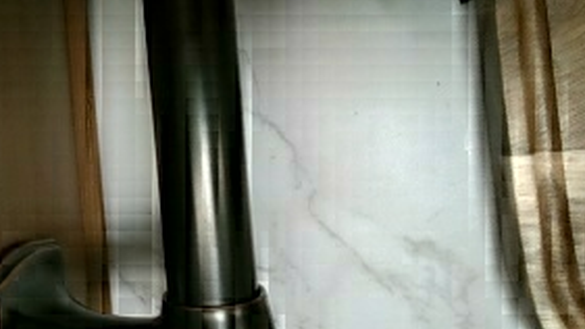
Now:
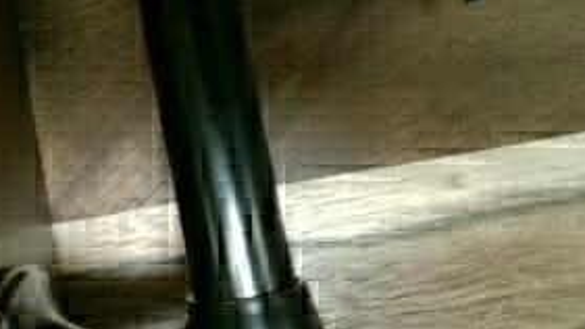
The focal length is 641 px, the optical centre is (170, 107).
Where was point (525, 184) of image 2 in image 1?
out of view
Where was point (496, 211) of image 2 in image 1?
out of view
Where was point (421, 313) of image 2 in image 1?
out of view
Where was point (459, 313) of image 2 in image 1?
out of view
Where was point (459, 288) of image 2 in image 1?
out of view
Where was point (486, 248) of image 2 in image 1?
out of view
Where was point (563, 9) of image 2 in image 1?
out of view
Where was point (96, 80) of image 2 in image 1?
out of view
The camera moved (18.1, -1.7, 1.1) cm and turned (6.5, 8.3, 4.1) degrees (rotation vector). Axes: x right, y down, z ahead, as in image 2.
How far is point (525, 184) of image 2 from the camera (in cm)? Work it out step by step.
Same point in image 1: out of view, so can't triangulate
Depth by eye ≈ 19.1 cm
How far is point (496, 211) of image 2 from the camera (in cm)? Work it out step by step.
Same point in image 1: out of view, so can't triangulate
Depth by eye ≈ 19.0 cm
